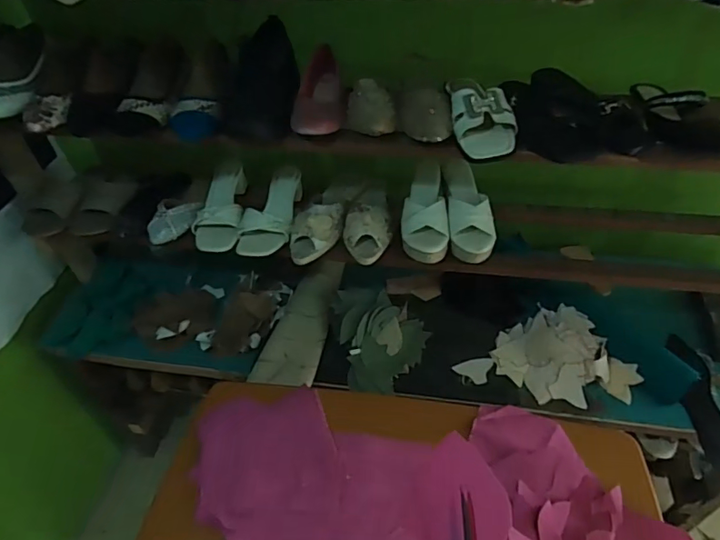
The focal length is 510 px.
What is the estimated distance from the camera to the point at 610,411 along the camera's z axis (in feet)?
3.14

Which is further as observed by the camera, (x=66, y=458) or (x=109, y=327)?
(x=66, y=458)

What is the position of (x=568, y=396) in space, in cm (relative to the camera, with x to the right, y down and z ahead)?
(39.5, 24.0, 95.9)

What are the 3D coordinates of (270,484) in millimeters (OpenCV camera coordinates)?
(-135, 323, 765)

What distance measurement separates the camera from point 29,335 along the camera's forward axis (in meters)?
1.13

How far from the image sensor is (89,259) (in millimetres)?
1239

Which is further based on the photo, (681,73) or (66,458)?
(66,458)

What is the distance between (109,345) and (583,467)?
0.93 metres

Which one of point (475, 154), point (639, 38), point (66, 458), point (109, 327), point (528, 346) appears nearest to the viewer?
point (475, 154)

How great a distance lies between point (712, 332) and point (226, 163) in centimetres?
105.2

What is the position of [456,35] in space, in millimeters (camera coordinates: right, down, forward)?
(182, -440, 952)

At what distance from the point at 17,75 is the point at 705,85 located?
1.20 m

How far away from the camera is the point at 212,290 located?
1221 millimetres

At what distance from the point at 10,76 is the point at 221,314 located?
1.884ft

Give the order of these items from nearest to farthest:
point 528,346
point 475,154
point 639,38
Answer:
1. point 475,154
2. point 639,38
3. point 528,346

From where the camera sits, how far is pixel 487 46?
94.8 cm

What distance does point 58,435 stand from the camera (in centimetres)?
124.2

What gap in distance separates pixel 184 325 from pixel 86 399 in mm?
406

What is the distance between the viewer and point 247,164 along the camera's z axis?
1092 millimetres

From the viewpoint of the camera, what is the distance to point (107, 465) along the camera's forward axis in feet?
4.50

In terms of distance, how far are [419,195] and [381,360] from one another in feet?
1.09

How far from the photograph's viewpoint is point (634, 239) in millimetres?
1232

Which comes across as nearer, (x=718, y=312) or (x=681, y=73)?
(x=681, y=73)
